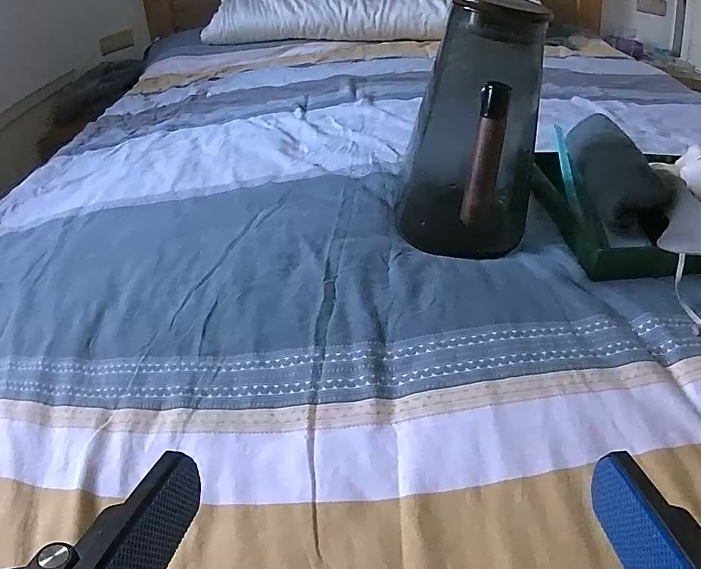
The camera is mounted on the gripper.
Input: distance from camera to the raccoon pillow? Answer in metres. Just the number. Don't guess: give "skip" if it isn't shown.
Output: skip
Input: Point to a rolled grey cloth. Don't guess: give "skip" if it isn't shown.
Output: 613,171
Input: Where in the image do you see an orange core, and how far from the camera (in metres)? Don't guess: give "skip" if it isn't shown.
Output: skip
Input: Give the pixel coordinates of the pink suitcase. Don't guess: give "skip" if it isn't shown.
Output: skip
